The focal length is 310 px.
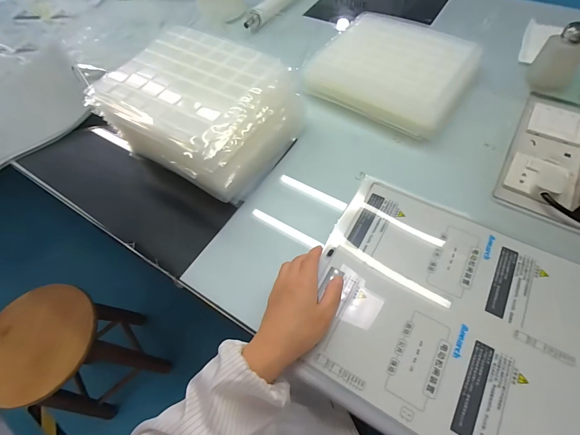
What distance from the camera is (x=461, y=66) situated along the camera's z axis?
597 mm

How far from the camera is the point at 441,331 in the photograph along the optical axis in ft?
1.156

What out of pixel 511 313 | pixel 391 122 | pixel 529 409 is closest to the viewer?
pixel 529 409

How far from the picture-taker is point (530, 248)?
40.0cm

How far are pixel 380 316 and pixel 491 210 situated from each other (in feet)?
0.911

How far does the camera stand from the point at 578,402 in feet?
1.012

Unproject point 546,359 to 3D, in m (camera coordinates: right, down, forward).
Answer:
(0.277, 0.153, 0.330)

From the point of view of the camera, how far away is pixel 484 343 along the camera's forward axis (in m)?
0.342

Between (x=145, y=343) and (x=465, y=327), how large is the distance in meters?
1.187

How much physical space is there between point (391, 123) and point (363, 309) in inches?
14.74

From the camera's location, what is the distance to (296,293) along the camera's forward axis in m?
0.343

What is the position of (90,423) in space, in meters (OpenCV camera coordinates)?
(-0.720, 0.743, 1.100)

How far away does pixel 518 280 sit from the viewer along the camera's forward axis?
1.237 feet

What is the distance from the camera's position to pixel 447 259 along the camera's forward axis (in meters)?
0.398

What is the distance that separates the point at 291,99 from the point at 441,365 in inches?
18.24

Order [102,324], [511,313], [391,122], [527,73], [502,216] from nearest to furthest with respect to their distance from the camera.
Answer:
[511,313] < [502,216] < [391,122] < [527,73] < [102,324]

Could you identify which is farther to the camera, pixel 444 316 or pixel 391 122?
pixel 391 122

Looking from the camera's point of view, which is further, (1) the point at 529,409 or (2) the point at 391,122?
(2) the point at 391,122

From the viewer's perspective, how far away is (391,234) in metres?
0.424

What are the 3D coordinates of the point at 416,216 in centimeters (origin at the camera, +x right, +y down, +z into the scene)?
(17.9, -0.1, 43.2)

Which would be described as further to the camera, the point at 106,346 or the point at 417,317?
the point at 106,346

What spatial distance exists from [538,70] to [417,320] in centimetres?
61.9

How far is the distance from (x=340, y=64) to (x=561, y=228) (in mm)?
477
